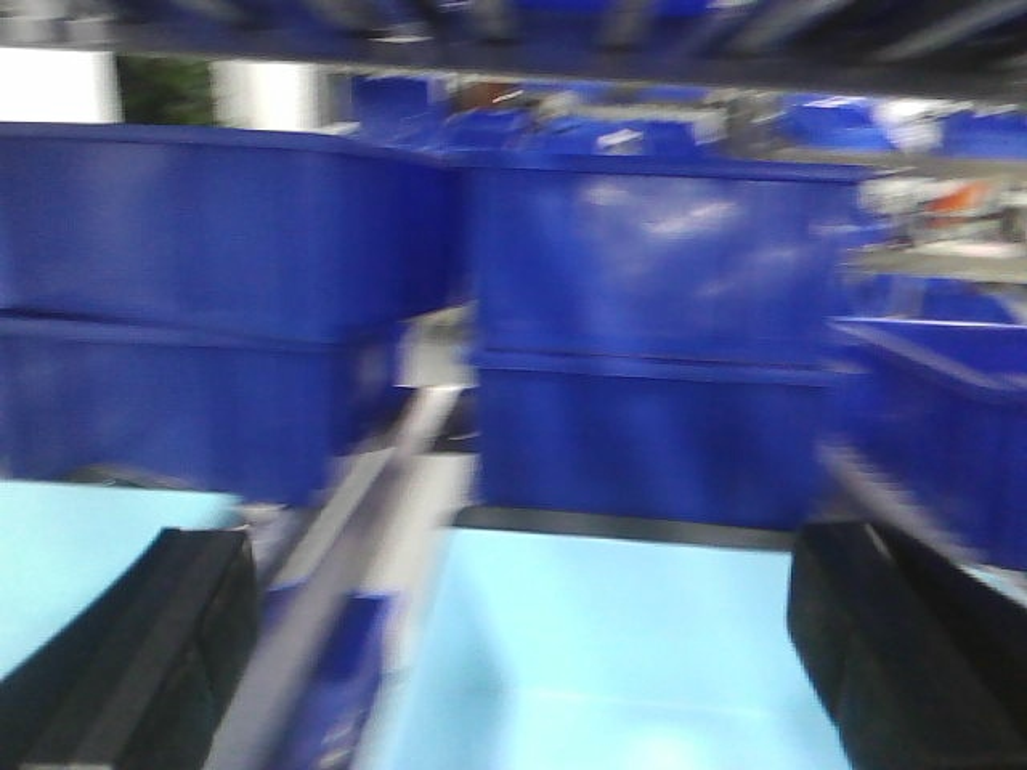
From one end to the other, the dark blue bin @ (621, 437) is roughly 11.7 in.
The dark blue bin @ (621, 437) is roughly 5.7 in across.
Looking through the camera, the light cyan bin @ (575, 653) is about 18.6 in away.
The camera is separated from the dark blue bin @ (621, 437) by 28.1 in.
